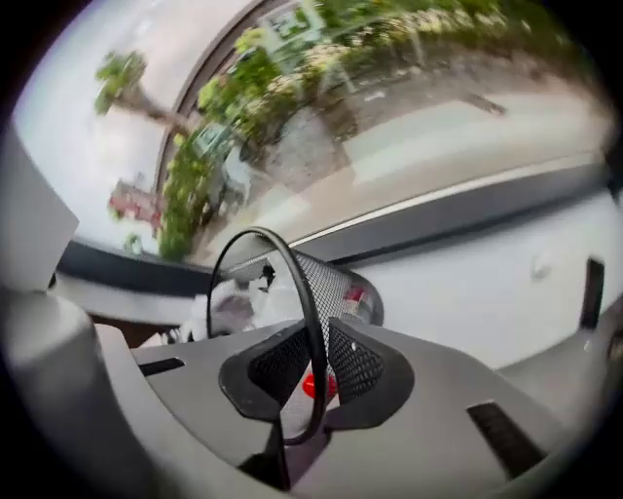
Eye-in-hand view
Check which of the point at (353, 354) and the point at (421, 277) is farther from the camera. The point at (421, 277) sits farther back.
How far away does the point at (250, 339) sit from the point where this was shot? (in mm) I'd say 70 millimeters.
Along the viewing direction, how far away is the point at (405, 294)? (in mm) It's roughly 247 millimeters from the lens.
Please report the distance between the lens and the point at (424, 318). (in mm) About 217 millimeters from the camera.
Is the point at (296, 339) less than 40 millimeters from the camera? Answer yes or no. No
